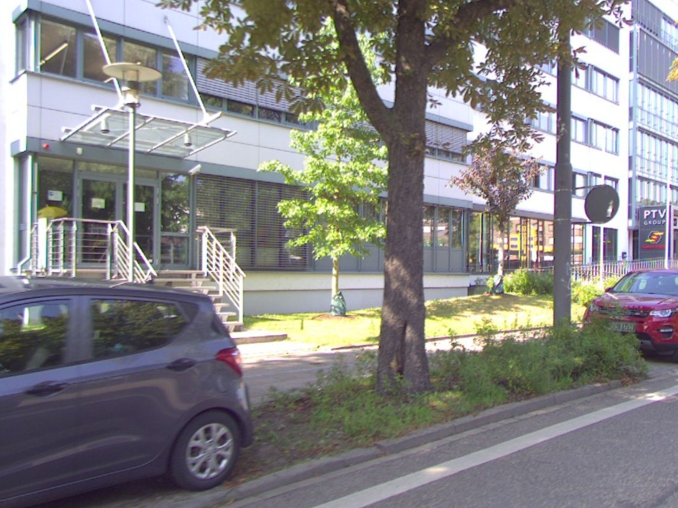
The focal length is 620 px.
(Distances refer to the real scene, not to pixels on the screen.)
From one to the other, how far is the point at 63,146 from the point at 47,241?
2209mm

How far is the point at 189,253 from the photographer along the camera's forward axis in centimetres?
1677

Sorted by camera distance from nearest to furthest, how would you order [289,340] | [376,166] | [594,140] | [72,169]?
[289,340] < [72,169] < [376,166] < [594,140]

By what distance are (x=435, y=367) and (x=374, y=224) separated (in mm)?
13799

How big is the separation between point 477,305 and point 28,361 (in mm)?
15824

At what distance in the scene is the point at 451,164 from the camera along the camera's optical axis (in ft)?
79.5

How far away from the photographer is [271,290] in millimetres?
18489

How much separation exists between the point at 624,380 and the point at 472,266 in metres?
22.4

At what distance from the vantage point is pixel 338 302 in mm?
16162

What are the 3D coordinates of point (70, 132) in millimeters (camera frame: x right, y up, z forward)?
(-6010, 2621, 14020)

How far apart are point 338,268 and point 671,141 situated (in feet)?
119

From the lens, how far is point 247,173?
17.8 m

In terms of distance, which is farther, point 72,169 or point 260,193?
point 260,193

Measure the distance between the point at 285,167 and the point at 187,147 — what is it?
9.39ft

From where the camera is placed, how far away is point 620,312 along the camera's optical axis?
9.81 metres

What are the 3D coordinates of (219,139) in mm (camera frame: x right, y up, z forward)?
(-2850, 2645, 14931)

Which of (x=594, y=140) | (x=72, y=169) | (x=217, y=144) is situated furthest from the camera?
(x=594, y=140)

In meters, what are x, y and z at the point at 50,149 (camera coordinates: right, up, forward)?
(-6.58, 2.28, 14.29)

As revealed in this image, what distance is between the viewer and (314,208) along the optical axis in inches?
629

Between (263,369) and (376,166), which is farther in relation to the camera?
(376,166)

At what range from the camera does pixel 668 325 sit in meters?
11.3

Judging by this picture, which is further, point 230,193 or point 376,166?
point 376,166

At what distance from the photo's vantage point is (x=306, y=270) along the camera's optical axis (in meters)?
19.5
